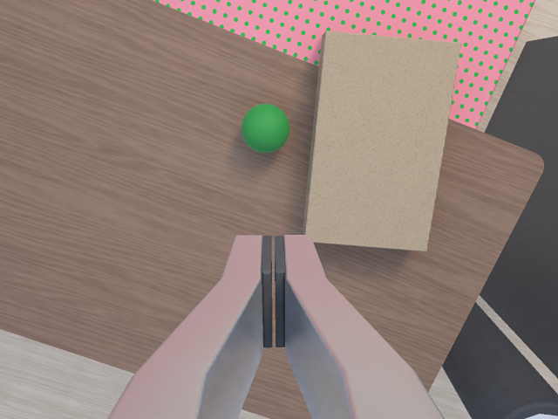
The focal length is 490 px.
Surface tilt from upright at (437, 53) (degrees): 90 degrees
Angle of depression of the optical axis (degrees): 76 degrees
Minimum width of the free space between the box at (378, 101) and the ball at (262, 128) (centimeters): 2.0 cm
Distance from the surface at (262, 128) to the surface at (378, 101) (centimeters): 9.2 cm
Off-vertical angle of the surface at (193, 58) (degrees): 90 degrees
